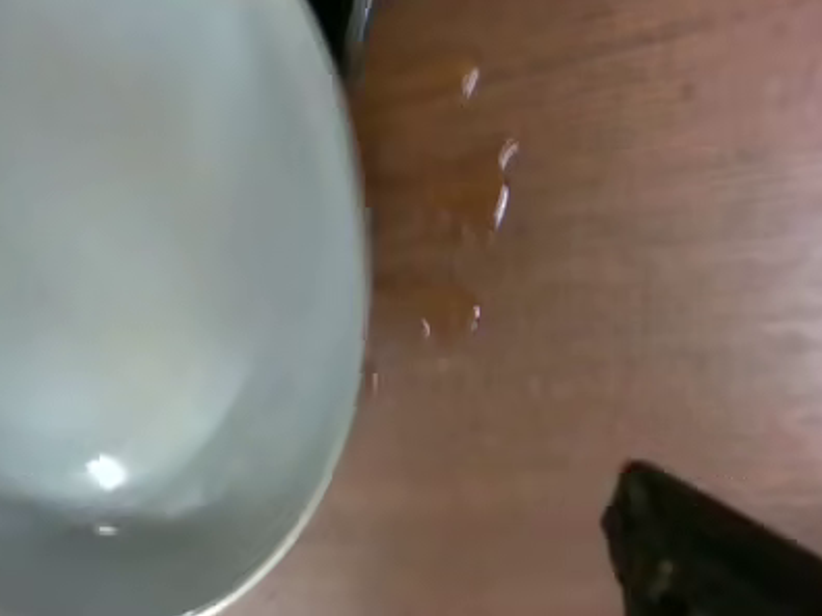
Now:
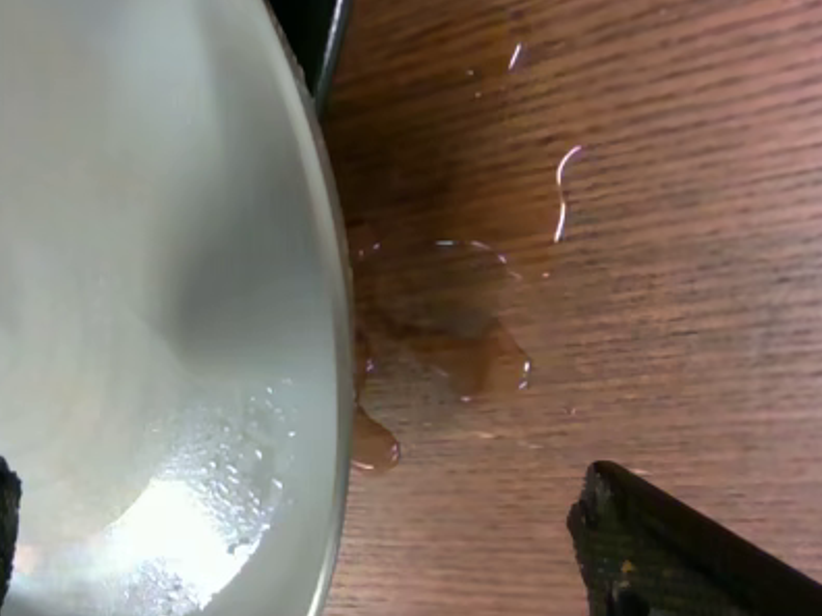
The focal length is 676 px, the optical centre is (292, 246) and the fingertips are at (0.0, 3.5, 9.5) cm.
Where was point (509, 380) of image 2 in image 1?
[463, 321]
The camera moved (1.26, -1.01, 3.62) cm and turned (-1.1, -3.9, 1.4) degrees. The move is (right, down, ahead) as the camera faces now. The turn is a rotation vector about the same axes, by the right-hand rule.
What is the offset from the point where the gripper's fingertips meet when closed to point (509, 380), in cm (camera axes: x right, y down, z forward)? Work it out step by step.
Same point in image 1: (463, 321)
Lens distortion: small
With the camera's turn undone = (463, 321) rotated by (1.1, 3.9, -1.4) degrees = (514, 304)
Disparity in y = 304 − 380 = -76 px
Pixels from centre = 304 − 246 = 58 px
Depth = (focal length × move down − pixels from centre × move ahead) / disparity = (676 × (-1.01) − 58 × 3.62) / (-76) = (-682.76 − 209.96) / (-76) = -892.72 / (-76) = 11.7 cm
Right of the camera = (x − centre x) × depth / focal length = (509 − 292) × 11.7 / 676 = 3.8 cm
Down from the camera = (y − centre y) × depth / focal length = (380 − 246) × 11.7 / 676 = 2.3 cm
From the fingertips = (right, down, depth) − fingertips = (3.8, 2.3, 11.7) − (0.0, 3.5, 9.5) = (3.8, -1.2, 2.2) cm
Would closing now pinch that exact spot? no
